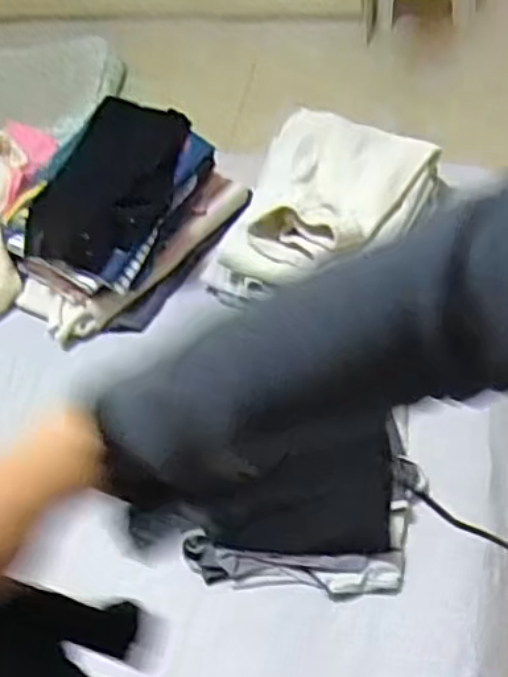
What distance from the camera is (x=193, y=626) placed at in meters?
0.829

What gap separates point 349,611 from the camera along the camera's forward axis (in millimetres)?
861

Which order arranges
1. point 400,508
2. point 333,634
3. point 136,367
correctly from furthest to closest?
point 136,367, point 400,508, point 333,634

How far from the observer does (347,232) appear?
3.751 ft

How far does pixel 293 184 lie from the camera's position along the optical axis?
1258 millimetres

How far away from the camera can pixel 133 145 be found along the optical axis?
125.4 centimetres

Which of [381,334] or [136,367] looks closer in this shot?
[381,334]

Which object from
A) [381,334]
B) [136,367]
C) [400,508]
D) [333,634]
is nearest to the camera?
[381,334]

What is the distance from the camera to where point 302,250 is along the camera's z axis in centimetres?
117.2

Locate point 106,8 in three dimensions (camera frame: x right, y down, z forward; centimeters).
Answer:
(-44.2, -99.1, 268.0)

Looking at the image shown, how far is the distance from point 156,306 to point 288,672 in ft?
2.090

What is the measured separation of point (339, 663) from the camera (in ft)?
2.665

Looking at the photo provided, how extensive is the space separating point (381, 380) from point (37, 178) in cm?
112.0

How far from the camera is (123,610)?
45.6 centimetres

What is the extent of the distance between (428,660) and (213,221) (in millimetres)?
812

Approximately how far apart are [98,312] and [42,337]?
0.114 metres

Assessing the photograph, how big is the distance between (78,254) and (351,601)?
63.7 centimetres

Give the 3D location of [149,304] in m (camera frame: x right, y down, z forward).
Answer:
(-0.160, -0.046, 1.234)

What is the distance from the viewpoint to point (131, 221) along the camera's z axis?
121.8 cm

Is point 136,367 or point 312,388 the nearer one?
point 312,388

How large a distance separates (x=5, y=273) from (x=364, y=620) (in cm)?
82.4

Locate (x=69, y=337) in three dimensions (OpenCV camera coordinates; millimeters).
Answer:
(-288, 6, 1245)

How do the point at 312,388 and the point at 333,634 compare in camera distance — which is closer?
the point at 312,388
